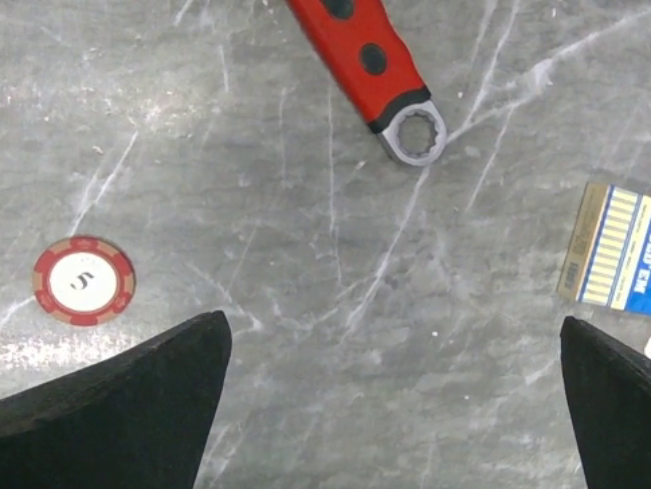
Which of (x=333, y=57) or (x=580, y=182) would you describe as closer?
(x=333, y=57)

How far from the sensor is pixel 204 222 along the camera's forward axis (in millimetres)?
279

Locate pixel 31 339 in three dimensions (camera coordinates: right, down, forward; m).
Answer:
(-0.127, 0.042, 0.275)

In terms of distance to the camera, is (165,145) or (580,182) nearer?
(165,145)

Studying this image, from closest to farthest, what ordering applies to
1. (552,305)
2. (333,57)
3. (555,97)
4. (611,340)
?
(611,340) → (333,57) → (555,97) → (552,305)

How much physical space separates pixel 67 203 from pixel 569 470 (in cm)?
31.5

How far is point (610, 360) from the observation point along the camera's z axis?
10.5 cm

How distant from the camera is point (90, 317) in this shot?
0.905 ft

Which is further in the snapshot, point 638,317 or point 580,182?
point 638,317

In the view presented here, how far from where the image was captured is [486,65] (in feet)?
0.945

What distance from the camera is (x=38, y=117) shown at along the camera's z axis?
0.854 feet

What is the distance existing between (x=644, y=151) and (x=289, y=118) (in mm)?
203

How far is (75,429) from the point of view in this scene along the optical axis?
0.291ft

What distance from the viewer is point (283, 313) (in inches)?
11.52

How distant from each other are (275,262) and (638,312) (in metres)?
0.203

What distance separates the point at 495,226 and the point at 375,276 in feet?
0.234

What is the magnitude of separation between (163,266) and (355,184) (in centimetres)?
9.7

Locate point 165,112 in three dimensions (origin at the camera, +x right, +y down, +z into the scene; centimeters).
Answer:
(-6.8, -5.8, 26.8)

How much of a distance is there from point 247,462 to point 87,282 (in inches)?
4.66

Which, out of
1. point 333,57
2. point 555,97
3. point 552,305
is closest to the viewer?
point 333,57

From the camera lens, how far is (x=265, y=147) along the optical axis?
27.7 cm

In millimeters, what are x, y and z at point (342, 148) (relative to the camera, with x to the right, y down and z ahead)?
(10, -46, 283)

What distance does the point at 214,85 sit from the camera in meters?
0.269
